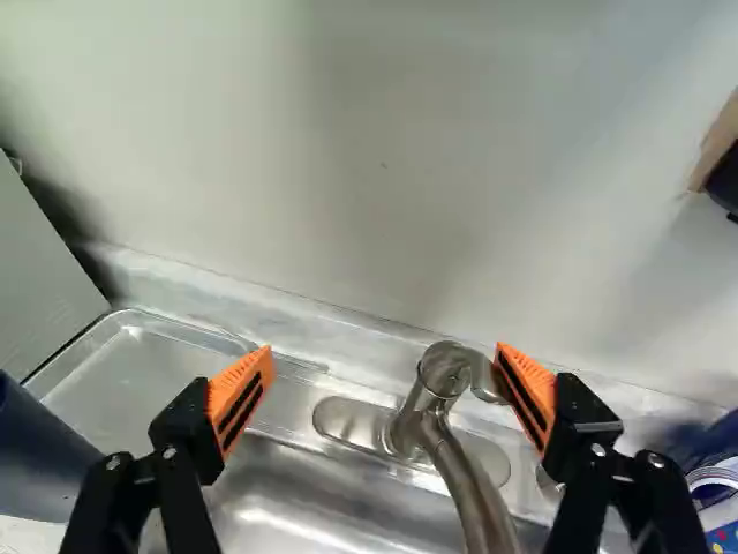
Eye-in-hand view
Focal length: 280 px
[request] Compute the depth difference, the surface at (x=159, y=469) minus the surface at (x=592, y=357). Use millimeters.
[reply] Approx. -251 mm.
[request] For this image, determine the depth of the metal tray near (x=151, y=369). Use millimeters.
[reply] Approx. 396 mm.
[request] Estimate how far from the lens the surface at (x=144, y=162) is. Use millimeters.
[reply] Approx. 315 mm.
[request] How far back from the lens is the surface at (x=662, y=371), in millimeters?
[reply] Approx. 338 mm.
